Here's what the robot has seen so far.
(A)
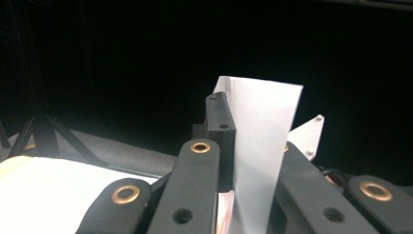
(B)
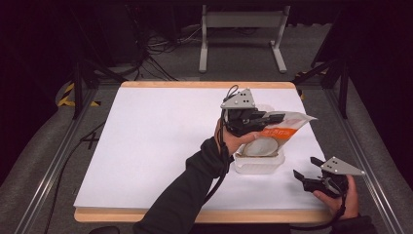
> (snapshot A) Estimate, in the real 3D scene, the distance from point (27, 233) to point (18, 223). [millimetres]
25 mm
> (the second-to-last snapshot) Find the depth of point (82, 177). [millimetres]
415 mm
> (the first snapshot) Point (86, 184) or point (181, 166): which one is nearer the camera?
point (181, 166)
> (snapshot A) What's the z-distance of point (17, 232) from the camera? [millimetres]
313 mm
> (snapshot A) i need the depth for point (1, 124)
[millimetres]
1239 mm
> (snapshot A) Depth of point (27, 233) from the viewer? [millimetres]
314 mm
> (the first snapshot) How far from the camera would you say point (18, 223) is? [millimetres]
325 mm
